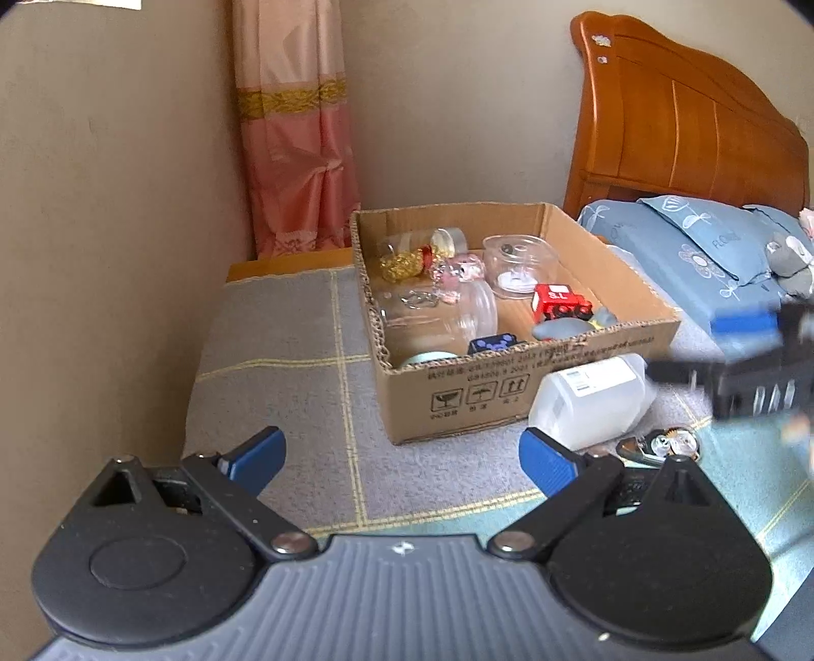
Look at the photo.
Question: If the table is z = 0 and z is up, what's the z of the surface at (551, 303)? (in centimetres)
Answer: 4.3 cm

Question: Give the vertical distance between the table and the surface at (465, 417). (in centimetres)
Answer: 2.0 cm

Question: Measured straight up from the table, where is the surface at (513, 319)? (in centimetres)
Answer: 1.7 cm

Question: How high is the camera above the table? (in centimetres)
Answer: 23.3 cm

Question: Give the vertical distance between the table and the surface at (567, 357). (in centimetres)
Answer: 6.3 cm

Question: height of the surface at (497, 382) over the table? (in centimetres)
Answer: 5.2 cm

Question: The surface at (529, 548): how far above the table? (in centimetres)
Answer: 16.8 cm

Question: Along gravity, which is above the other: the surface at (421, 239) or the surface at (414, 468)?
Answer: the surface at (421, 239)

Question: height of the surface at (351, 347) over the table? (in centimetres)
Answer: 0.0 cm

